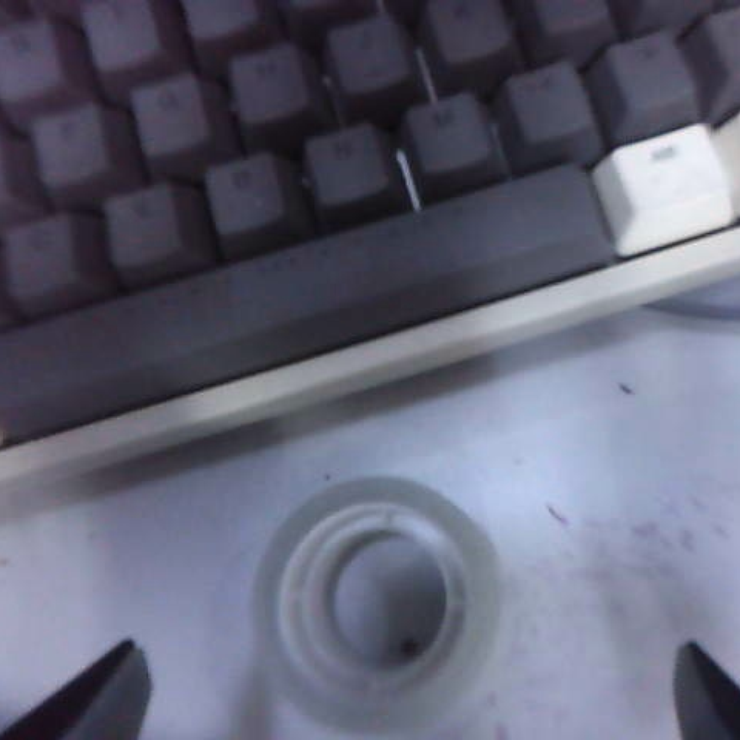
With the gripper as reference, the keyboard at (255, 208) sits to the left.
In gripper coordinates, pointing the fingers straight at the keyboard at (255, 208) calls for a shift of 3 cm to the left and 4 cm up.
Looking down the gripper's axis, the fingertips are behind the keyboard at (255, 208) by 6 cm.
